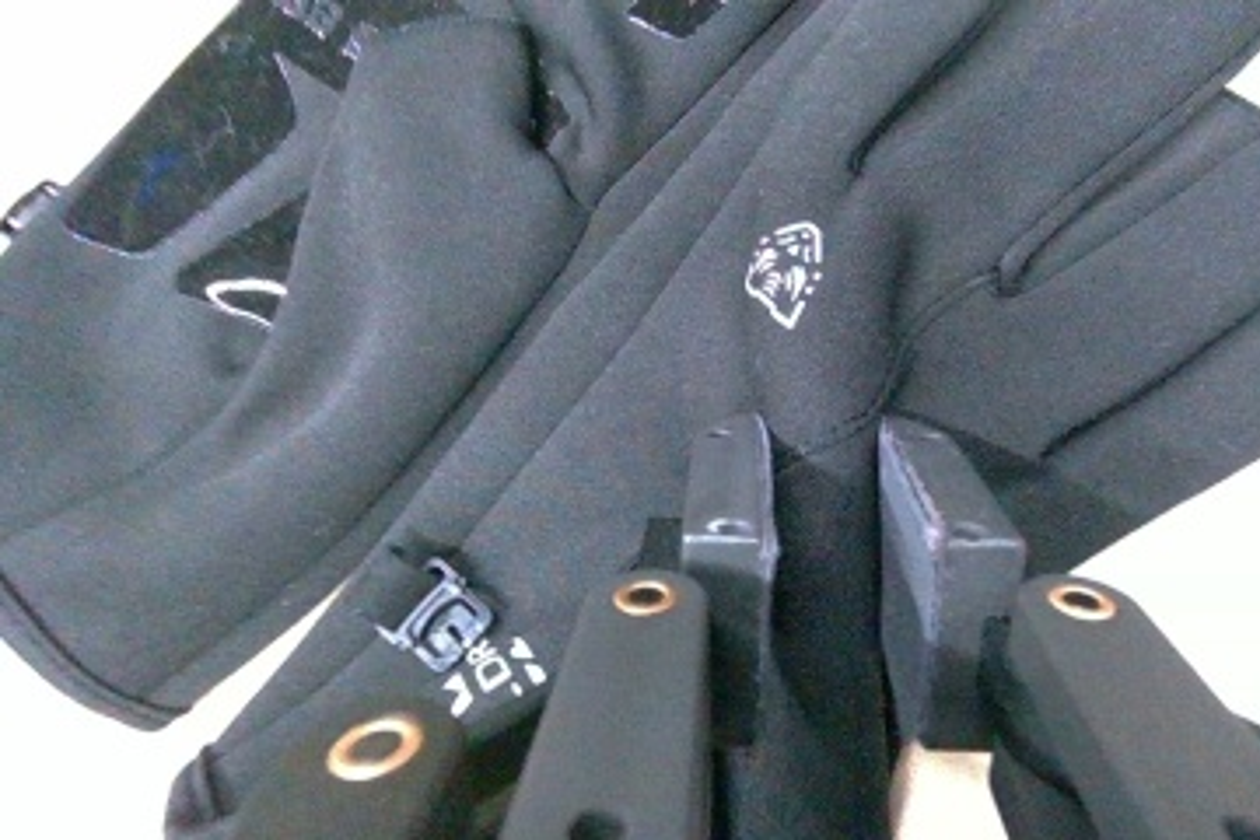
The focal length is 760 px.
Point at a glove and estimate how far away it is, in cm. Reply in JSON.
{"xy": [908, 197], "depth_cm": 9.5}
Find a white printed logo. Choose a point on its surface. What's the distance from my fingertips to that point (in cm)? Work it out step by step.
Where the fingertips would meet: pixel (800, 478), depth ≈ 11.2 cm
White printed logo: pixel (785, 271), depth ≈ 9.4 cm
Forward = object depth - fingertip depth = 9.4 - 11.2 = -1.8 cm
Right of the fingertips ≈ -0.3 cm
Down from the fingertips ≈ -2.7 cm
Total distance = sqrt(forward^2 + right^2 + down^2) = sqrt((-1.8)^2 + (-0.3)^2 + (-2.7)^2) = 3.3 cm
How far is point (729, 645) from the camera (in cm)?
7.4
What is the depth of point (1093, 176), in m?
0.095
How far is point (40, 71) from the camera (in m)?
0.171
